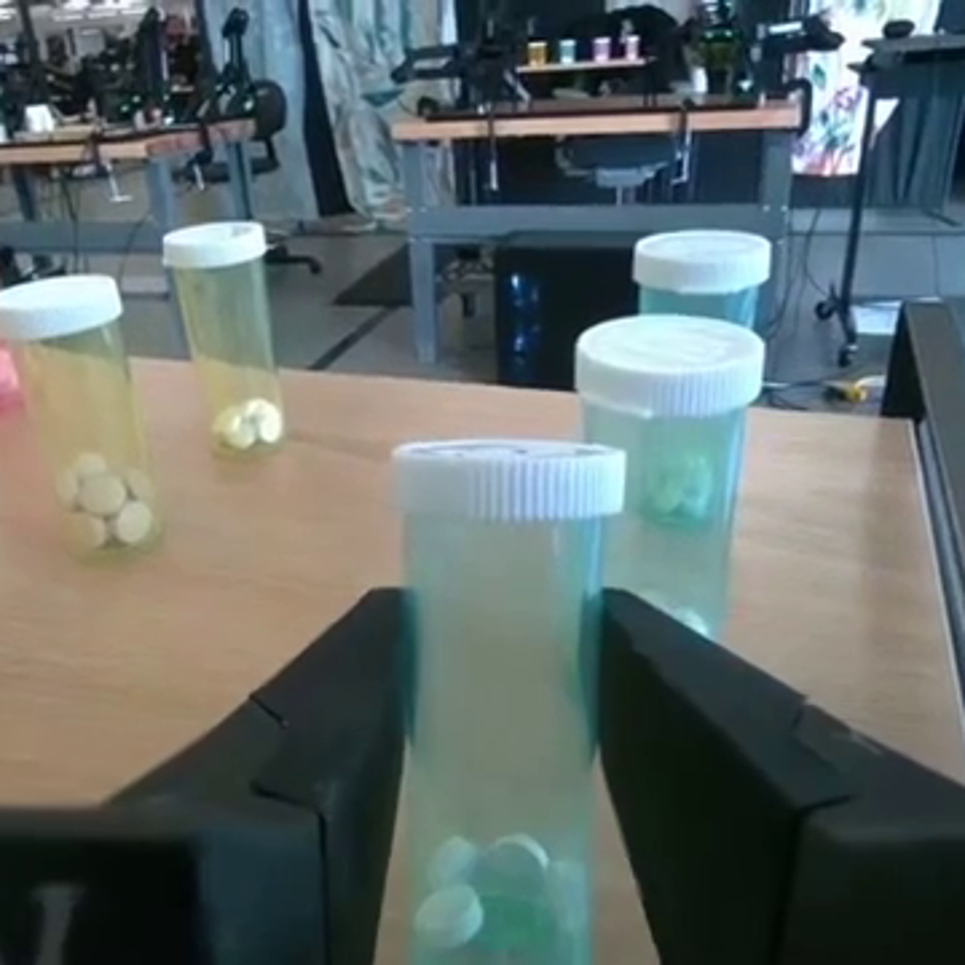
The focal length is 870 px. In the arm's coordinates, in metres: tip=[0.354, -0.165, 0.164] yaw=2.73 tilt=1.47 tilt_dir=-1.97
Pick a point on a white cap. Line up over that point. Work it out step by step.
White cap: at (507, 483)
Spot straight below the gripper: (499, 622)
Error right in the image ≈ 0.002 m
Error up in the image ≈ -0.008 m (measured in the arm's xy plane; from this camera angle, the point appears above the landing spot)
Image right, in the arm's axes = (cos(yaw), sin(yaw)) = (cos(2.73), sin(2.73)) = (-0.916, 0.400)
Image up, in the arm's axes = (-sin(yaw), cos(yaw)) = (-0.400, -0.916)
Move = error right · image right + error up · image up = 0.002 · (-0.916, 0.400) + (-0.008) · (-0.400, -0.916) = (0.001, 0.008) m
Goal = tip + move = (0.354, -0.165) + (0.001, 0.008) = (0.355, -0.157) m
Length of the move = √(0.001² + 0.008²) = 0.008 m
Lined up already (within 0.02 m)? 0.008 < 0.02, so yes
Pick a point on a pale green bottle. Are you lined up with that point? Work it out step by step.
Pale green bottle: at (505, 671)
Spot straight below the gripper: (499, 622)
Error right in the image ≈ 0.000 m
Error up in the image ≈ -0.012 m
Image right, in the arm's axes = (cos(yaw), sin(yaw)) = (cos(2.73), sin(2.73)) = (-0.916, 0.400)
Image up, in the arm's axes = (-sin(yaw), cos(yaw)) = (-0.400, -0.916)
Move = error right · image right + error up · image up = 0.000 · (-0.916, 0.400) + (-0.012) · (-0.400, -0.916) = (0.005, 0.011) m
Goal = tip + move = (0.354, -0.165) + (0.005, 0.011) = (0.359, -0.154) m
Length of the move = √(0.005² + 0.011²) = 0.012 m
Lined up (within 0.02 m)? 0.012 < 0.02, so yes
